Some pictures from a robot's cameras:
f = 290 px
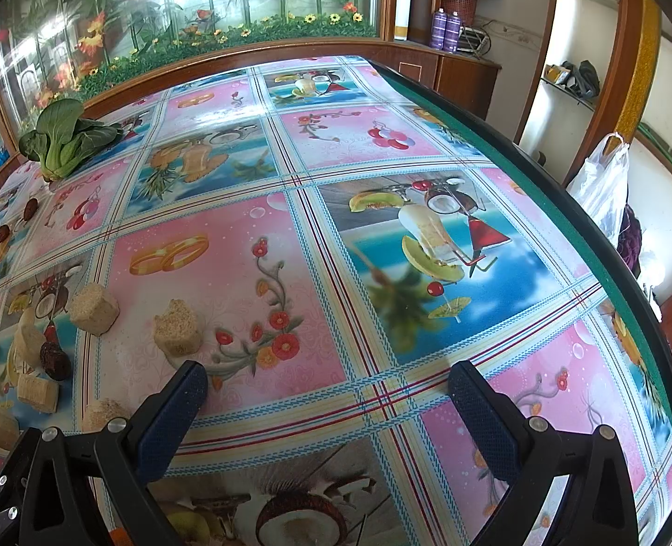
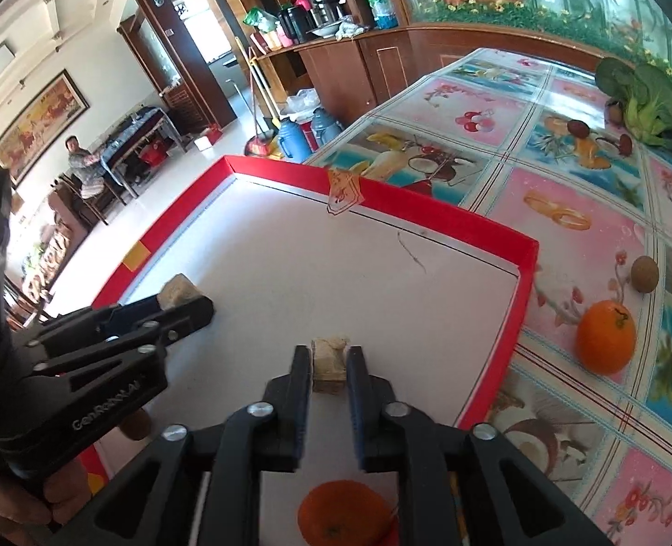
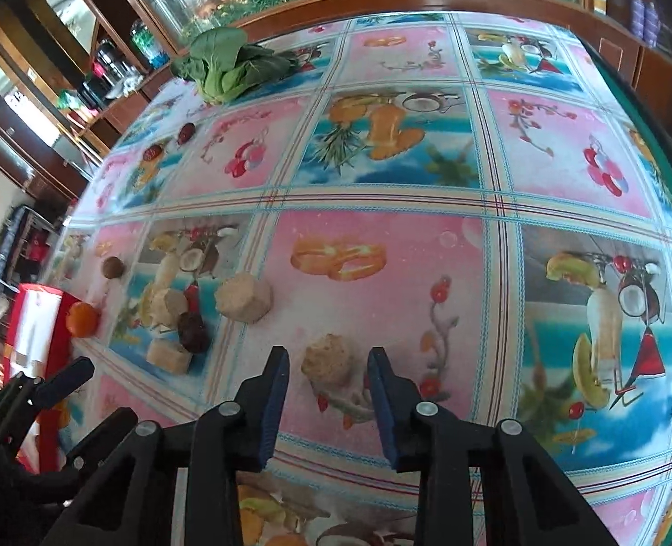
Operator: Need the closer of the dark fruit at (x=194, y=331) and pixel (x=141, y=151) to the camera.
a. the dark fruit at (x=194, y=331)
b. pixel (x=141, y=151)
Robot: a
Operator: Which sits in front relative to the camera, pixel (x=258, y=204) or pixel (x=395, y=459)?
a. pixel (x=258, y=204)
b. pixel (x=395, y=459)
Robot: b
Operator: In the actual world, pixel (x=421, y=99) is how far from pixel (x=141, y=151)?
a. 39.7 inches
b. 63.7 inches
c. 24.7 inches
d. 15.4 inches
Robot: d
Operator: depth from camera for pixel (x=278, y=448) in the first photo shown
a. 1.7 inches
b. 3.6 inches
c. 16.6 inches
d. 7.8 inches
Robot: b
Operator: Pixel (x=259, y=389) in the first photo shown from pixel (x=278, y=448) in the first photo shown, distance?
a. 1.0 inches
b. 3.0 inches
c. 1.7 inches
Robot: a
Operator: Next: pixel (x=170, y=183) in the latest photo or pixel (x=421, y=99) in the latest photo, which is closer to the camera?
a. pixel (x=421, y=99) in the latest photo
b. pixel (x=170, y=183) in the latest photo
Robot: a
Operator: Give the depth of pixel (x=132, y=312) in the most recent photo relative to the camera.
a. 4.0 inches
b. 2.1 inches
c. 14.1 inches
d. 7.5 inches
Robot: d
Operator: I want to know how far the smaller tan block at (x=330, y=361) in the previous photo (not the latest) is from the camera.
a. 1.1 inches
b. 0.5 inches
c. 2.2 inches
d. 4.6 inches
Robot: d
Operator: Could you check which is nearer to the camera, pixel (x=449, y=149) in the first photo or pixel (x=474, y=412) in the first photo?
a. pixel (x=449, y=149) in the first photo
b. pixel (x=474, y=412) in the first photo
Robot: b
